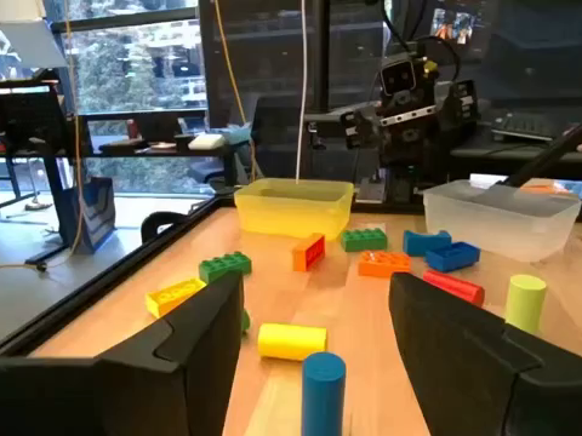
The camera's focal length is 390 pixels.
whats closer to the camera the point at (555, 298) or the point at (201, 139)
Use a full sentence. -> The point at (555, 298) and the point at (201, 139) differ in depth, and the closer of them is the point at (555, 298).
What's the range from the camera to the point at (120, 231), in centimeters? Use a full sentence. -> The point at (120, 231) appears at a camera distance of 319.9 cm.
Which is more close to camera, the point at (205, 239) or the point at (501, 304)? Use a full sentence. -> Between the point at (205, 239) and the point at (501, 304), the one closer to the camera is the point at (501, 304).
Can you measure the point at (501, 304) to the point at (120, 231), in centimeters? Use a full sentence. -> Between the point at (501, 304) and the point at (120, 231), the distance is 321.8 cm.
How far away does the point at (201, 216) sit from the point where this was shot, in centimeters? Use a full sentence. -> From where the picture was taken, the point at (201, 216) is about 74.0 cm away.
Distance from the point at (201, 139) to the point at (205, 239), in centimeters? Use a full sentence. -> The Euclidean distance from the point at (205, 239) to the point at (201, 139) measures 160.7 cm.
